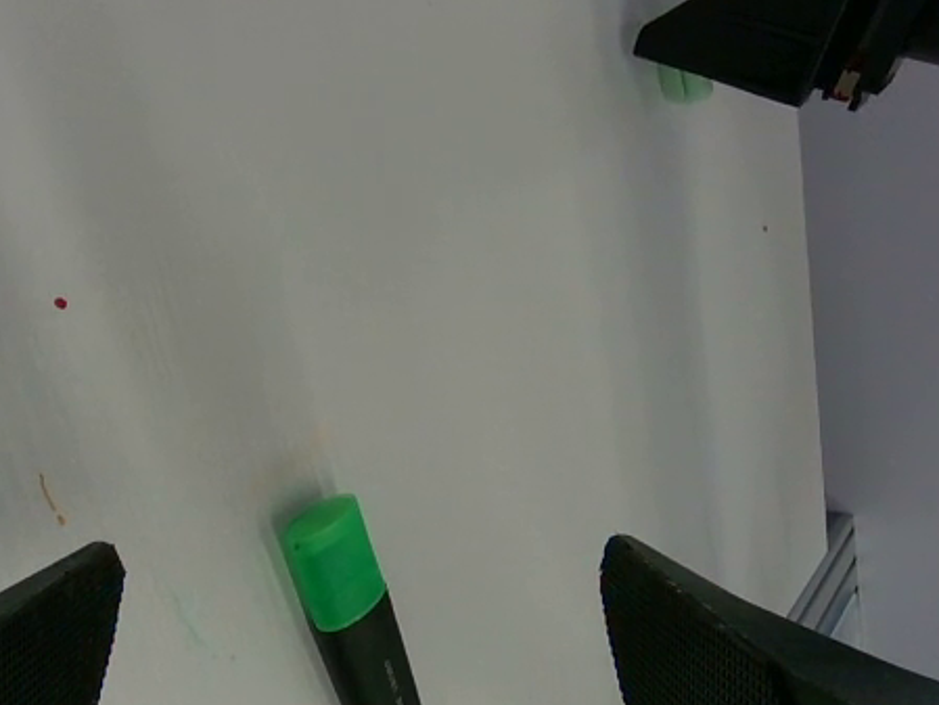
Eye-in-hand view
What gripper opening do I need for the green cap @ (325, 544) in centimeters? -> 2.5 cm.
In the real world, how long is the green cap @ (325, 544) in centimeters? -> 3.7 cm.
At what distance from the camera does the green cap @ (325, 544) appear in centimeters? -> 23.2 cm.
